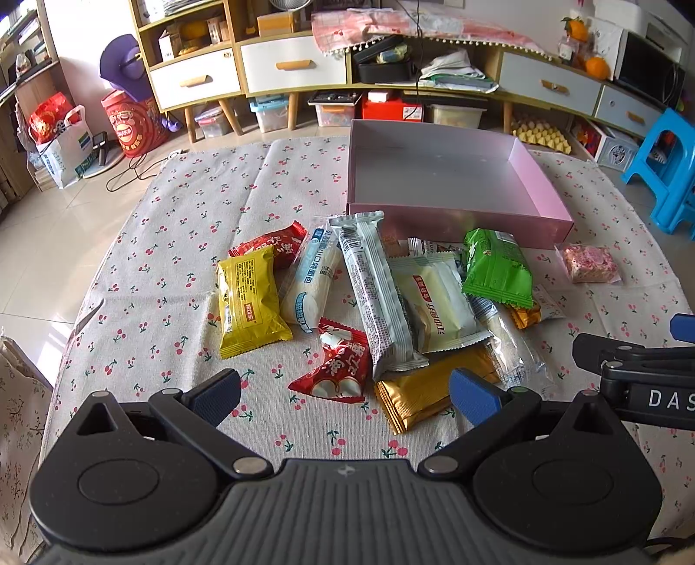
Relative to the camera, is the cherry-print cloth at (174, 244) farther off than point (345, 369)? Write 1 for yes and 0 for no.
1
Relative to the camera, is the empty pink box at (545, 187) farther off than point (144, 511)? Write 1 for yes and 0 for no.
1
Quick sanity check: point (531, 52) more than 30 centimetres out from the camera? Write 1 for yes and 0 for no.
1
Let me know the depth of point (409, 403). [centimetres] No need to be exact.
21 centimetres
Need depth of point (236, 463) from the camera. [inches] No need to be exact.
2 inches
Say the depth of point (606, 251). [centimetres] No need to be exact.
27 centimetres
